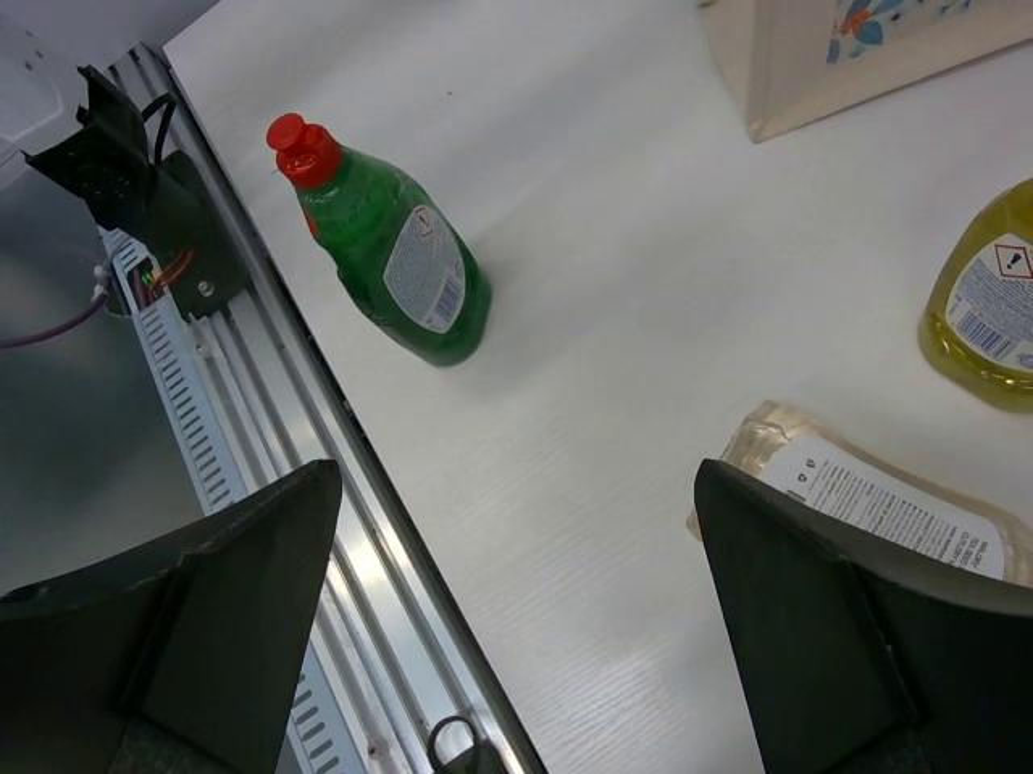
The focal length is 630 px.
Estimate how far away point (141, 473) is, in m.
0.518
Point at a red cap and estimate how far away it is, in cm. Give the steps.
Location: (310, 153)
Edge pixels: (281, 171), (323, 129)
Span in pixels = sqrt((323 - 281)^2 + (171 - 129)^2) = 59 px
Physical span ≈ 2.9 cm
Depth = focal length * physical span / span in pixels = 630 * 2.9 / 59 = 31.0 cm
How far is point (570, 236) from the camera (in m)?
0.470
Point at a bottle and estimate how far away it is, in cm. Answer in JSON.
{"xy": [407, 270], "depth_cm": 37.0}
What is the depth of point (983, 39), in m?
0.408
